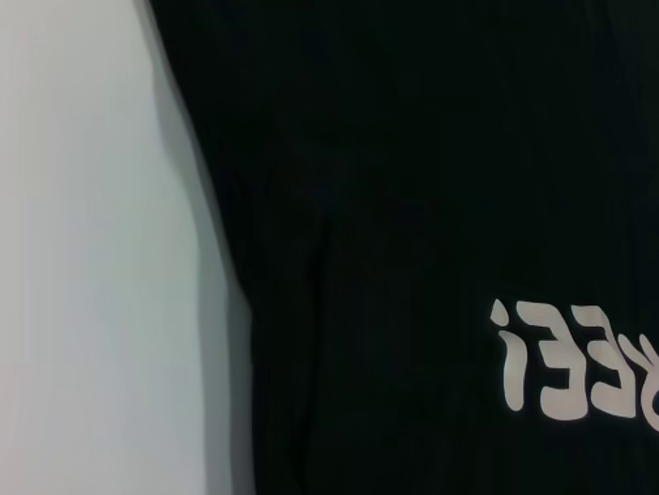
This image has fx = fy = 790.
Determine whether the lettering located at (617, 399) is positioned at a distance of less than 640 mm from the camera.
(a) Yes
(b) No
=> (a)
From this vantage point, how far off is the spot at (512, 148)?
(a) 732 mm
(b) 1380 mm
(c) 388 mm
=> (c)
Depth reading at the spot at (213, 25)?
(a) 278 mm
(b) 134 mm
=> (a)
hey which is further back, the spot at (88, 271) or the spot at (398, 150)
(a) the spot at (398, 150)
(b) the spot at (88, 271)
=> (a)
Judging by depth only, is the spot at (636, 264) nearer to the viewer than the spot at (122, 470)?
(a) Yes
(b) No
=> (b)
